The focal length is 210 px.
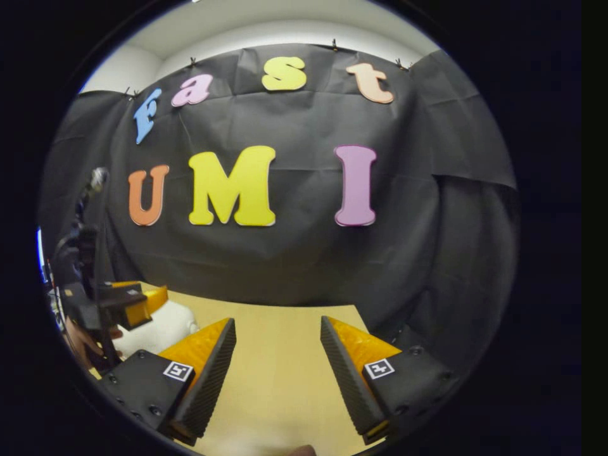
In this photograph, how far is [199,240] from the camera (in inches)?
28.66

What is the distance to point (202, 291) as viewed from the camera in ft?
2.506

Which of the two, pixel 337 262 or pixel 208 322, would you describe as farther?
pixel 337 262

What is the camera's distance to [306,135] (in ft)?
2.274

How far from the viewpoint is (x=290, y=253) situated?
2.433 feet

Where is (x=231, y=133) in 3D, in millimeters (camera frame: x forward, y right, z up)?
(675, -276, 430)

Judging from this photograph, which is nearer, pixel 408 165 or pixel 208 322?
pixel 208 322

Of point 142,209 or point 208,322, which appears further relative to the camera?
point 142,209

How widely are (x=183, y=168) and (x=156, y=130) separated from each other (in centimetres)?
36.1

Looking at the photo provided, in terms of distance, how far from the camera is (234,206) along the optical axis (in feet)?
2.331

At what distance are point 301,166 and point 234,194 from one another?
27.7 centimetres

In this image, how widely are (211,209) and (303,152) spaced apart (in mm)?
431

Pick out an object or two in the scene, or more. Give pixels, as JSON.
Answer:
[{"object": "suitcase", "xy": [160, 330]}]

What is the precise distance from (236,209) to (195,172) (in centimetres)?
25.5

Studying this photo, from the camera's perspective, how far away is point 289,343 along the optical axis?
54.2 cm

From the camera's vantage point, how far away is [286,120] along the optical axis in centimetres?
68.7

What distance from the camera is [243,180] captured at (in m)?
0.698

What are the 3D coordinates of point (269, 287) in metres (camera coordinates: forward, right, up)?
(0.771, -0.136, -0.274)
